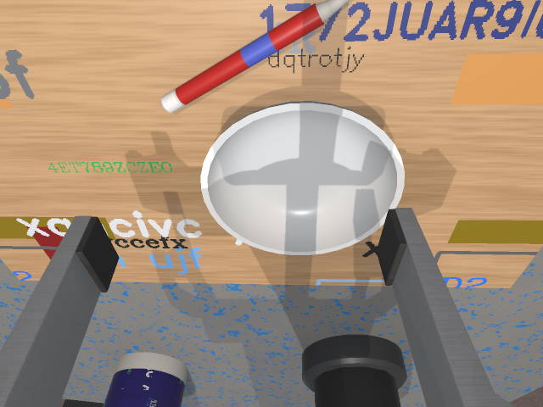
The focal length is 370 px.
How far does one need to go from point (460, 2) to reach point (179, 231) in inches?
6.80

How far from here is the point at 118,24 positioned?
136mm

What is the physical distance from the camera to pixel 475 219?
7.88 inches

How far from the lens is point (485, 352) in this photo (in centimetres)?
31.7

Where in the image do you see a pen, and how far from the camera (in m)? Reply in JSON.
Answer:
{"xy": [252, 53], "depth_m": 0.134}

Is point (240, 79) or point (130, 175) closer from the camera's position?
point (240, 79)

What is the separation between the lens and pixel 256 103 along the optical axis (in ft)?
0.513

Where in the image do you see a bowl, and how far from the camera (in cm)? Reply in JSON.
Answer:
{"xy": [302, 178], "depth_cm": 17.9}

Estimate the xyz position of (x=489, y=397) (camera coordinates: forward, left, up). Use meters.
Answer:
(0.073, -0.044, -0.039)

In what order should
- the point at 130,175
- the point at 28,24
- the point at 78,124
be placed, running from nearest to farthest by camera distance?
the point at 28,24 → the point at 78,124 → the point at 130,175

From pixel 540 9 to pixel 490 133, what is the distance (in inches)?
2.00

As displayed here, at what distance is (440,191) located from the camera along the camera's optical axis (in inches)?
7.36

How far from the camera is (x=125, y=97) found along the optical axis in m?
0.157

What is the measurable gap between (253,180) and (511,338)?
0.265m

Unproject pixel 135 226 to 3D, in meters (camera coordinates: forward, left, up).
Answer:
(0.215, 0.080, -0.014)

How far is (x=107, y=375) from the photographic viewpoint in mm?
387

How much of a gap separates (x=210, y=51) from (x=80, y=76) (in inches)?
2.23

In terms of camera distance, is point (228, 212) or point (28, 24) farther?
point (228, 212)

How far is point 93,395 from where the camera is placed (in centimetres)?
43.4
